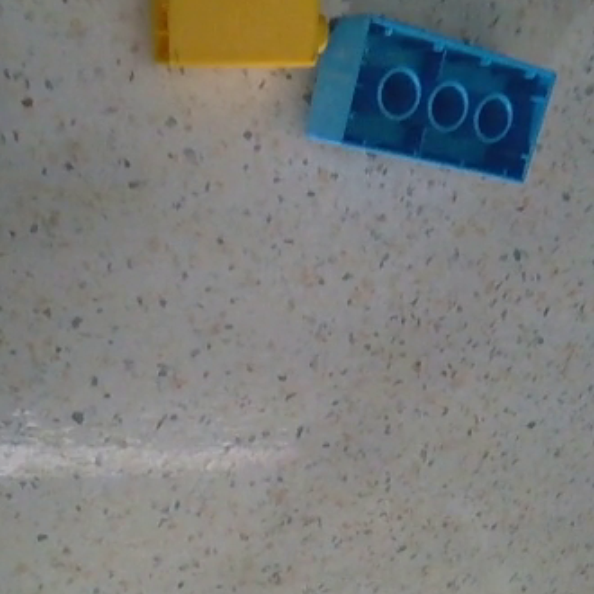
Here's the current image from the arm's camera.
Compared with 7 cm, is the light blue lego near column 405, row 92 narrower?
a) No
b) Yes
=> b
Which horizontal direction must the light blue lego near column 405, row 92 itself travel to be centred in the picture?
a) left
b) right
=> a
